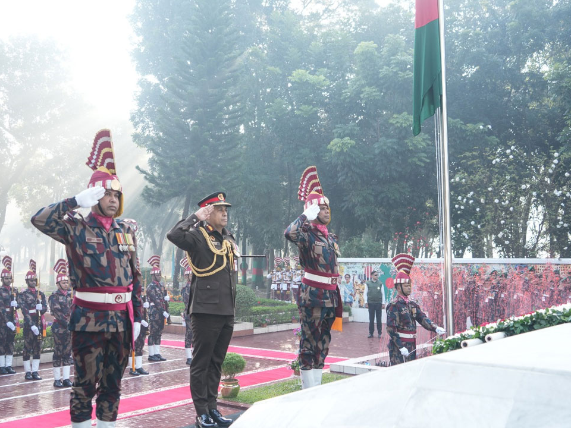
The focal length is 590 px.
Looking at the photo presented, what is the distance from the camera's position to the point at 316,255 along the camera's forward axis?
21.0 ft

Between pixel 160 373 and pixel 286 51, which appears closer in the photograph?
pixel 160 373

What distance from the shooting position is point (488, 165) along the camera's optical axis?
26291 millimetres

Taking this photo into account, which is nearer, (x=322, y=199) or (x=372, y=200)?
(x=322, y=199)

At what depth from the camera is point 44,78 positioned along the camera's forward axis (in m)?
39.5

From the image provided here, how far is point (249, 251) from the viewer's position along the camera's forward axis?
50000 mm

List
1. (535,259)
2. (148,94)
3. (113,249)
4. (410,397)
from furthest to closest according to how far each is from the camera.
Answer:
(148,94) → (535,259) → (113,249) → (410,397)

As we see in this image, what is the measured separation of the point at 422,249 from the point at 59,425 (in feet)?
98.8

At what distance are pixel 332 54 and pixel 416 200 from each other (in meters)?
10.8

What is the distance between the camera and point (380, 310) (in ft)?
55.3

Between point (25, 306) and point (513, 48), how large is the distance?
85.6 feet

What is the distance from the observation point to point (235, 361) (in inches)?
305

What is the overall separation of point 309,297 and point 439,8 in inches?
157

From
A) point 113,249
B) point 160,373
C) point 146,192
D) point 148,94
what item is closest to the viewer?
point 113,249

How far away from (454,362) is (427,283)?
50.8ft

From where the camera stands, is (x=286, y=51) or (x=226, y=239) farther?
(x=286, y=51)

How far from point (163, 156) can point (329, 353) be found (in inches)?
804

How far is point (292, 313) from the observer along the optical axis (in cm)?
2000

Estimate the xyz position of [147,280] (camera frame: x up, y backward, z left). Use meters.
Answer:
(-3.38, -29.83, 7.06)

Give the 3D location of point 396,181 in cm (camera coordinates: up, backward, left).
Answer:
(165, -2994, -565)

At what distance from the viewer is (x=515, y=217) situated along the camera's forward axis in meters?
23.2

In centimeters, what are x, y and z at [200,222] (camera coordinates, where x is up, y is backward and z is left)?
(-8, -578, 84)

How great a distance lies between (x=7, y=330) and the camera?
10437 mm
